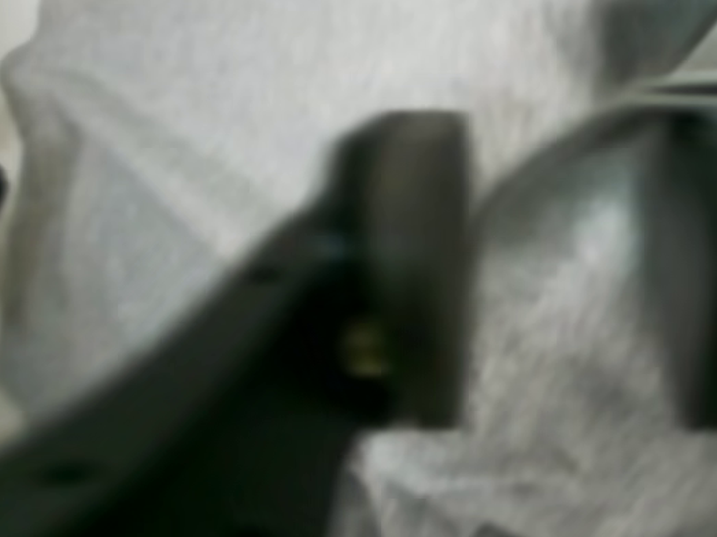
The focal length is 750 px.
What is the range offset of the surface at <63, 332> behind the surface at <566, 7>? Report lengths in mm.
roughly 256 millimetres

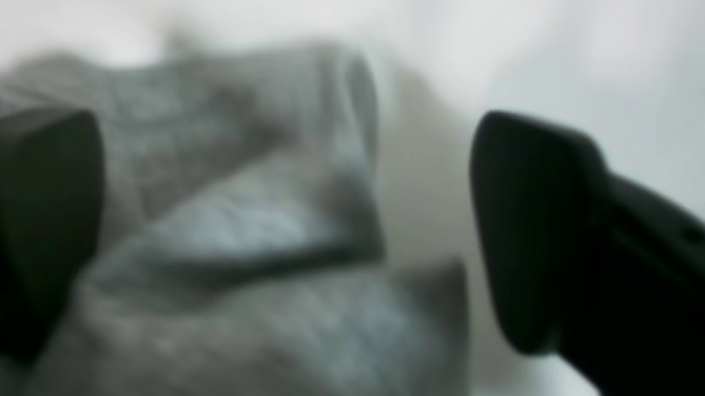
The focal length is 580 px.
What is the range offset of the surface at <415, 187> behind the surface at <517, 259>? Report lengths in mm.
roughly 58 millimetres

